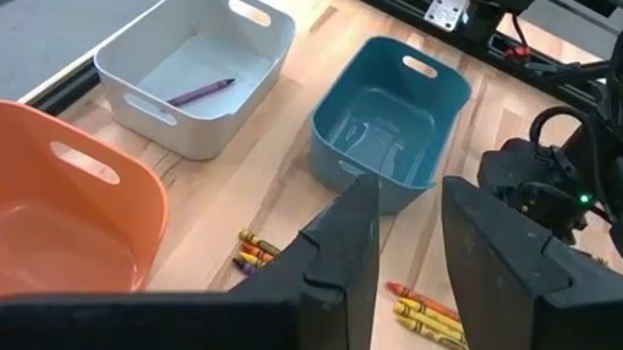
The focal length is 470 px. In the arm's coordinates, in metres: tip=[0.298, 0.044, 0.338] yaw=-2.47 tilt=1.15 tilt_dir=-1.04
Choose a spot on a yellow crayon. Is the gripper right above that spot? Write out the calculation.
Yellow crayon: pixel (412, 324)
Spot straight below the gripper: below the image
Offset right in the image ≈ 0.136 m
Offset up in the image ≈ 0.104 m
Image right, in the arm's axes = (cos(yaw), sin(yaw)) = (cos(-2.47), sin(-2.47)) = (-0.783, -0.622)
Image up, in the arm's axes = (-sin(yaw), cos(yaw)) = (0.622, -0.783)
Move = offset right × image right + offset up × image up = 0.136 × (-0.783, -0.622) + 0.104 × (0.622, -0.783) = (-0.042, -0.166) m
Target = tip + move = (0.298, 0.044) + (-0.042, -0.166) = (0.256, -0.122) m
Length of the move = √((-0.042)² + (-0.166)²) = 0.171 m
Lined up (within 0.02 m)? 0.171 ≥ 0.02, so no
